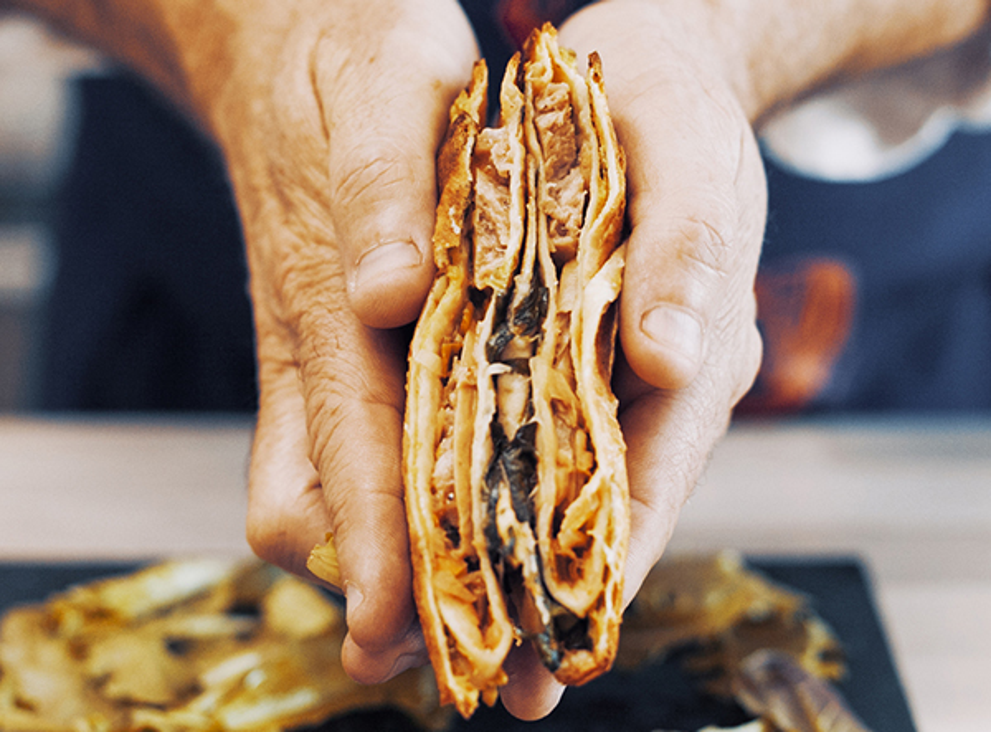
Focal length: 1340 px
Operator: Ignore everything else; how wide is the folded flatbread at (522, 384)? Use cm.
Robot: A grasp on the folded flatbread at (522, 384) requires a jaw opening of about 5.5 cm.
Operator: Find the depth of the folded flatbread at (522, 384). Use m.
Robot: In camera coordinates, the folded flatbread at (522, 384) has a depth of 0.363 m.
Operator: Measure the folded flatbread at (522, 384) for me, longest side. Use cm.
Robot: The longest visible dimension of the folded flatbread at (522, 384) is 18.0 cm.
